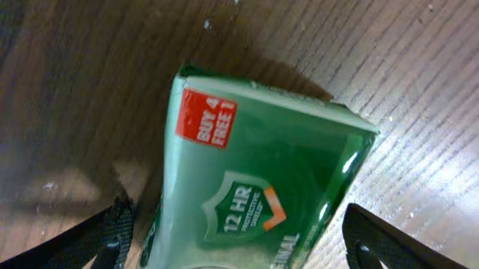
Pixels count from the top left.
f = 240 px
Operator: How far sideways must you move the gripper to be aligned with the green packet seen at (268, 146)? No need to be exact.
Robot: The lateral shift required before the jaws line up with the green packet is 1 cm to the right.
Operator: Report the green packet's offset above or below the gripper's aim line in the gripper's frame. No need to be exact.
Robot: In the wrist camera image, the vertical offset of the green packet from the gripper's pointing line is 4 cm up.
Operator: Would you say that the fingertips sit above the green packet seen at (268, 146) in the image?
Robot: No.
